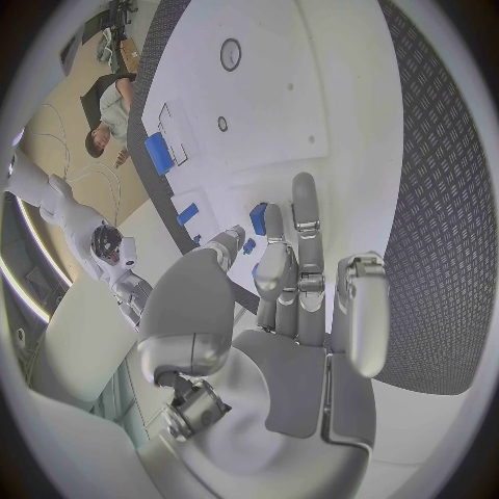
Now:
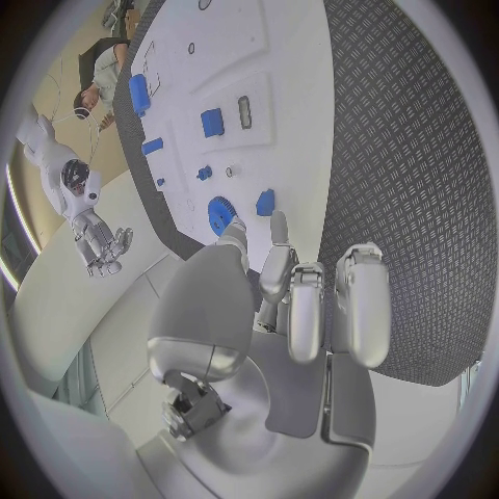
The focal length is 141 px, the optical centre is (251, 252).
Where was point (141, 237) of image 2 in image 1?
[169, 259]
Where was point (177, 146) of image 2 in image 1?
[213, 211]
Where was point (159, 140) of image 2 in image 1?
[193, 207]
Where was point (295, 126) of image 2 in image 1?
[351, 237]
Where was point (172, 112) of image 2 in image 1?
[204, 180]
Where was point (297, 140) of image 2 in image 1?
[351, 247]
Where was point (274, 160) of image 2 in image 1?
[327, 256]
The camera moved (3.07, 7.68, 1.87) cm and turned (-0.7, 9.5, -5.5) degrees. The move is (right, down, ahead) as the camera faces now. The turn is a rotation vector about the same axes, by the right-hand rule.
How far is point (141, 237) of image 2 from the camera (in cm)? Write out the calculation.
Match in image 1: (169, 259)
Lens distortion: too large to triangulate
Depth by eye ≈ 124.9 cm
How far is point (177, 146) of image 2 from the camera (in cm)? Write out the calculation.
Match in image 1: (213, 211)
Lens distortion: too large to triangulate
Depth by eye ≈ 18.7 cm
